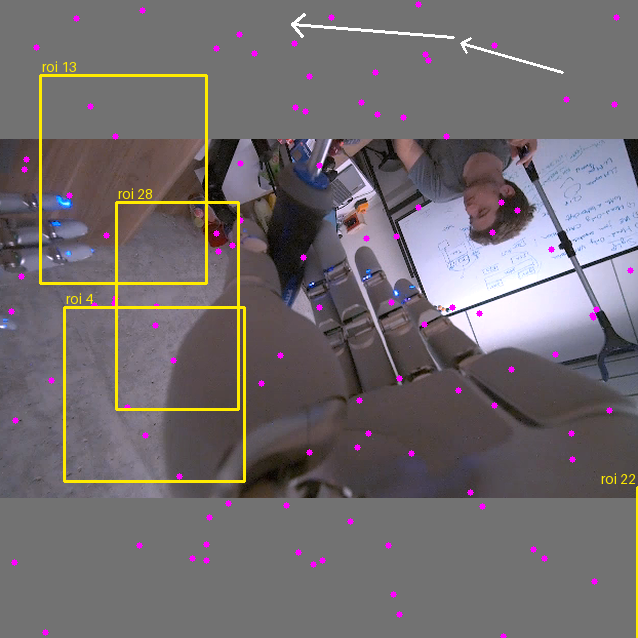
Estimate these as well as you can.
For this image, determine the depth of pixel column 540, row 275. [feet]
About 5.1 ft
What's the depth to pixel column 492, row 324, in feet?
About 5.8 ft
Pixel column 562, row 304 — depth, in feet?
About 5.1 ft
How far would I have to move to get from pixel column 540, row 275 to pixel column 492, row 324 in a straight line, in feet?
About 1.3 ft
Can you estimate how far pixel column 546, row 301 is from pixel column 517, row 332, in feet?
About 0.8 ft
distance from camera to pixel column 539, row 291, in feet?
About 5.2 ft
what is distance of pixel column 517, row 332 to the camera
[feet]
About 5.6 ft
